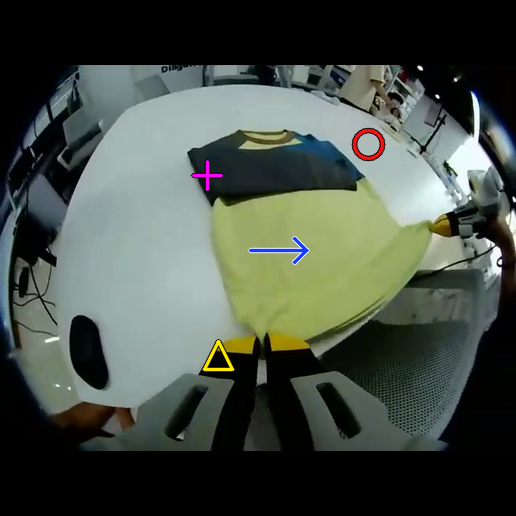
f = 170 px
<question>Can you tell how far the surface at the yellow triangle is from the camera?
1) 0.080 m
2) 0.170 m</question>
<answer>1) 0.080 m</answer>
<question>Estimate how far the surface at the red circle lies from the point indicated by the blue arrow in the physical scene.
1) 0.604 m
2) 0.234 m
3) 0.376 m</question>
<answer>1) 0.604 m</answer>
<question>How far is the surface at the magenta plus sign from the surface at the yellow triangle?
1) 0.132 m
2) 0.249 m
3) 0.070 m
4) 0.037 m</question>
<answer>2) 0.249 m</answer>
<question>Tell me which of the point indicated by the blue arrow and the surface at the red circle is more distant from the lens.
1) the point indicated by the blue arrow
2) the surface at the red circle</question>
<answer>2) the surface at the red circle</answer>
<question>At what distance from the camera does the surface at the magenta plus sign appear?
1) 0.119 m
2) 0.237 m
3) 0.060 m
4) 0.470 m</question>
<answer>2) 0.237 m</answer>
